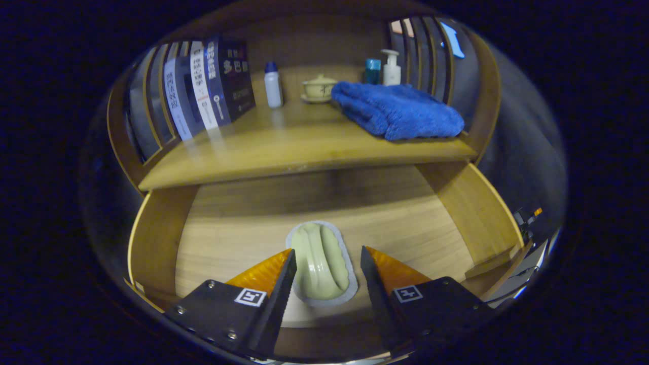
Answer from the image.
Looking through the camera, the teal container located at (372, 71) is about 28.0 cm away.
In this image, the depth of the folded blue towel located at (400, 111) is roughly 14.5 cm.
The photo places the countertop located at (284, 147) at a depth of 17.4 cm.
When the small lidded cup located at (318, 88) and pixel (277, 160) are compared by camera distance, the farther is the small lidded cup located at (318, 88).
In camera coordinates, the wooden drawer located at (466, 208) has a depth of 19.3 cm.
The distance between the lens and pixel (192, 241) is 20.4 cm.
